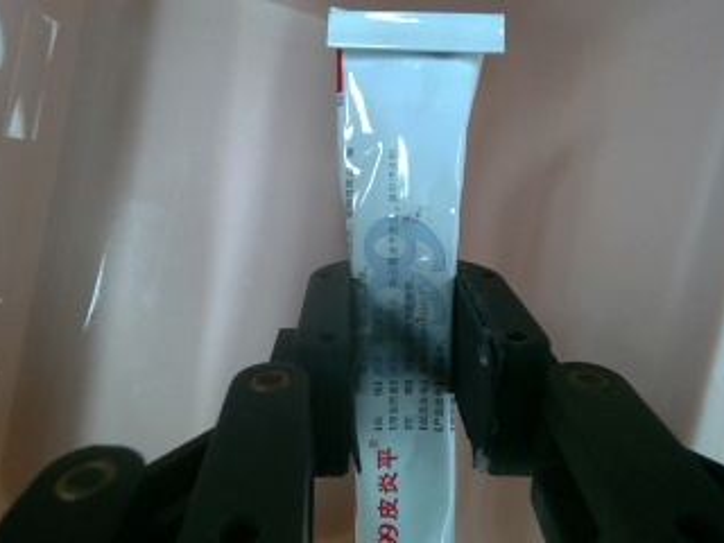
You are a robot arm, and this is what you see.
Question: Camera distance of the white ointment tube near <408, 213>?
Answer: 0.094 metres.

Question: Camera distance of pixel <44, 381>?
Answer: 0.172 metres.

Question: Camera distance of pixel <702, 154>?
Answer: 0.097 metres.

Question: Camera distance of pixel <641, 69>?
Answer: 0.116 metres.

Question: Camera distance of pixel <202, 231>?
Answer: 0.180 metres.

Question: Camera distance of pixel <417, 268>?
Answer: 0.096 metres.

